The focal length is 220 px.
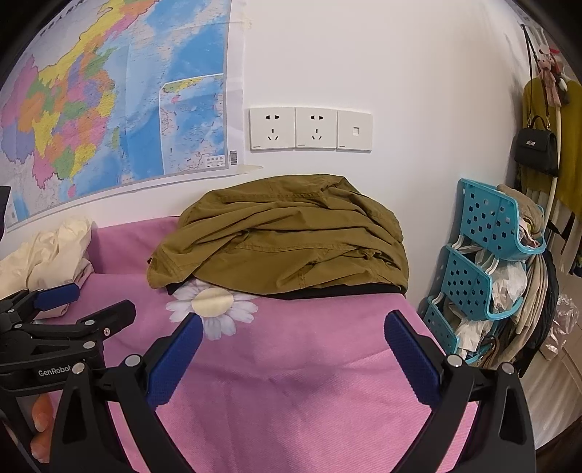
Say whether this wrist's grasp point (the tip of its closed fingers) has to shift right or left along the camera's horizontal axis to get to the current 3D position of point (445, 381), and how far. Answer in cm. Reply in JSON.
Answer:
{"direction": "right", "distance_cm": 5.3}

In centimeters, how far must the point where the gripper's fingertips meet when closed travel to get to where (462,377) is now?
9.8

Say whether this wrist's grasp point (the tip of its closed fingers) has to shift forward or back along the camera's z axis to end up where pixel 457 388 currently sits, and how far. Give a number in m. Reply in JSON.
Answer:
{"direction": "back", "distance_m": 0.082}

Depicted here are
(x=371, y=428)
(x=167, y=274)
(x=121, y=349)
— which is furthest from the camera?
(x=167, y=274)

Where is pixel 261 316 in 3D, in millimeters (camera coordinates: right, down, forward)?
(-36, 80, 258)

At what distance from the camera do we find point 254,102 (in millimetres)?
337

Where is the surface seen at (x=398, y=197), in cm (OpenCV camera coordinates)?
(24.6, -12.0, 47.1)

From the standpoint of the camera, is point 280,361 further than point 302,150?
No

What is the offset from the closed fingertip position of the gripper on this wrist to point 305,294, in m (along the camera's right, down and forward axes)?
(0.016, 0.021, 0.155)

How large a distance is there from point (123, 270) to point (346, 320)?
0.438 meters

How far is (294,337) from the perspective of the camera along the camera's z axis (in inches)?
9.05

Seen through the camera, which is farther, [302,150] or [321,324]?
[302,150]

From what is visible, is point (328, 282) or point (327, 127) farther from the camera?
point (327, 127)

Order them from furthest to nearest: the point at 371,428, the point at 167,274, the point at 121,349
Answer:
1. the point at 167,274
2. the point at 121,349
3. the point at 371,428

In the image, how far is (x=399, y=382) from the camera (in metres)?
0.163

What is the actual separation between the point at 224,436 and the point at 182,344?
123 millimetres

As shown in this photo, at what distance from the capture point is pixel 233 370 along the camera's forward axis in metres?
0.193

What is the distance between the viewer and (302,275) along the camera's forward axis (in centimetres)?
28.7

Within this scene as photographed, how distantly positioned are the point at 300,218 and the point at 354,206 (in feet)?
0.320

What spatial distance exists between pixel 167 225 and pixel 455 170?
0.712 metres

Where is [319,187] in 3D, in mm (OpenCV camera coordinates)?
(46, -102, 364)

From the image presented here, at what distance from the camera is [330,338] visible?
0.225 metres

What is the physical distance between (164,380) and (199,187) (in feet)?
1.252

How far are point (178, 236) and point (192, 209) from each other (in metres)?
0.066

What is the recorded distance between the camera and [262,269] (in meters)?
0.298

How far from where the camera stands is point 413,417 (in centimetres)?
12.7

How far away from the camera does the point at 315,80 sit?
33.3 centimetres
